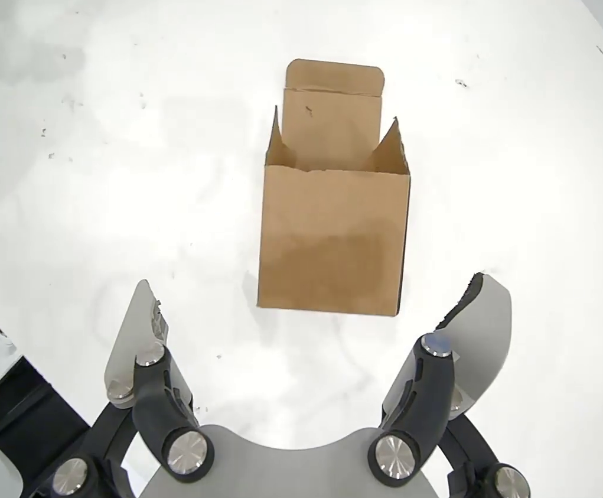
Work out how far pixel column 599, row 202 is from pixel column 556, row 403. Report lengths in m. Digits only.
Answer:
0.191
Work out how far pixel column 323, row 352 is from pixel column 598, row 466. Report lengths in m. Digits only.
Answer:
0.321
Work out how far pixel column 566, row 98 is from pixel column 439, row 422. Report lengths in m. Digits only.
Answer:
0.313
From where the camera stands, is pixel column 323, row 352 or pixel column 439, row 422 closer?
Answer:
pixel column 439, row 422
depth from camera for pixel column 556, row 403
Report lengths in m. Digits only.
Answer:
0.243
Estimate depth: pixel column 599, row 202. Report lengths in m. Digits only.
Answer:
0.233
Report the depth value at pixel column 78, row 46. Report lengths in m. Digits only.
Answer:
0.230
